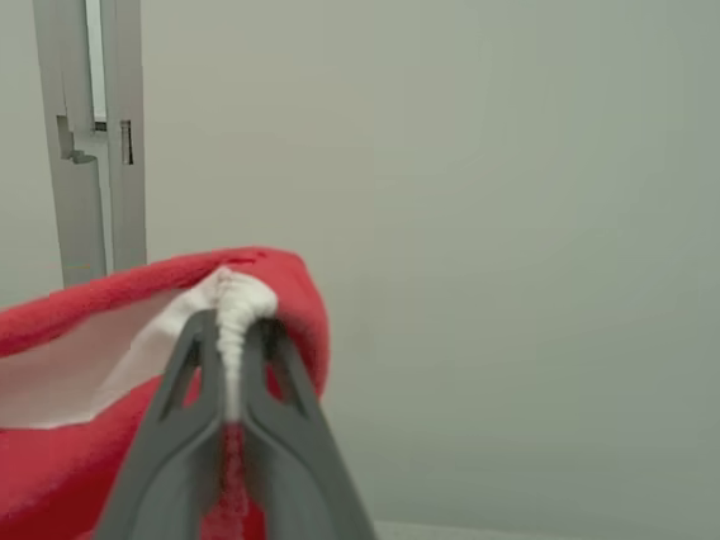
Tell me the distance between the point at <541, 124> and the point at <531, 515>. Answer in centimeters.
37.8 cm
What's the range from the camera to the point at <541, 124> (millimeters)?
507 mm
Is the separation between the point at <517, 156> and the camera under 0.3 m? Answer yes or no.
no
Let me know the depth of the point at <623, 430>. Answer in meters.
0.626 m
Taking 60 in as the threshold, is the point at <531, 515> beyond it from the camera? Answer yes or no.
no
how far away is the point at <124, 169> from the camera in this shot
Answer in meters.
0.485 m
